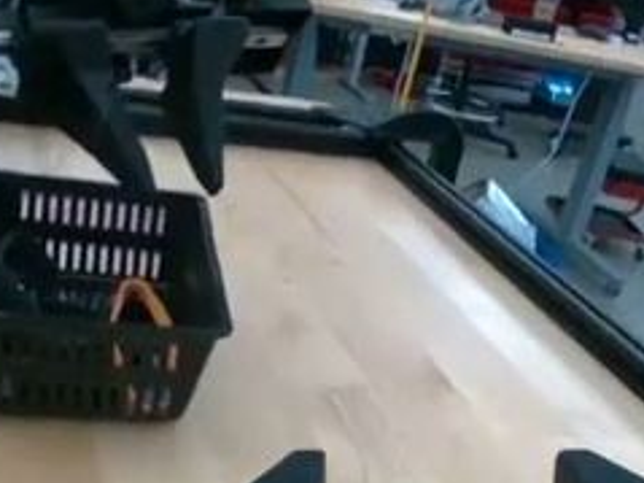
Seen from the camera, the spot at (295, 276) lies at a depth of 541 mm.
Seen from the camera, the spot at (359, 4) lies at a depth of 2518 mm.
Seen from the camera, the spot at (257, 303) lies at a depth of 497 mm.
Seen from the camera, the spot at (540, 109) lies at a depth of 4833 mm.
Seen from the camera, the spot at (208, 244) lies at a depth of 421 mm.
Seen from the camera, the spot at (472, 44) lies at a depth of 2528 mm.
